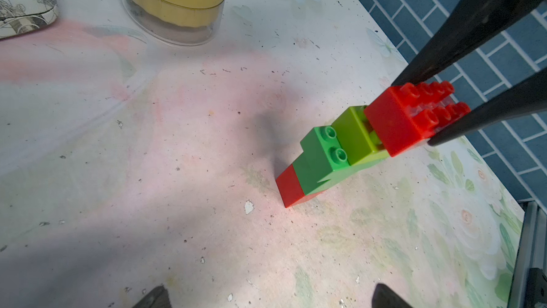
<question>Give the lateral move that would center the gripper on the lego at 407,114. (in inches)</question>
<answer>2.6 inches to the right</answer>
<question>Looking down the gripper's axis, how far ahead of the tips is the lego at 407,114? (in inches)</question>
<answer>1.4 inches</answer>
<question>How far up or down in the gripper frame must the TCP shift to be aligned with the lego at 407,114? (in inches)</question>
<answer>2.6 inches up</answer>
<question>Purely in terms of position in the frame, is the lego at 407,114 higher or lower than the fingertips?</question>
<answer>higher</answer>
